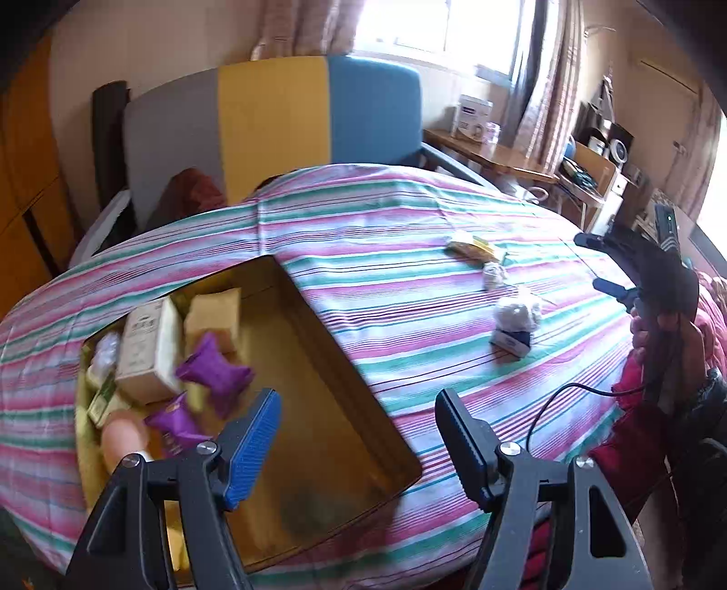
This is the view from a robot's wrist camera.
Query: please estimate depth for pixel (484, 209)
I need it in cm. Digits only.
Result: 57.6
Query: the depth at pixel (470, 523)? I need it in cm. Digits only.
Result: 17.7
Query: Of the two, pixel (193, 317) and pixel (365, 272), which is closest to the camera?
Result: pixel (193, 317)
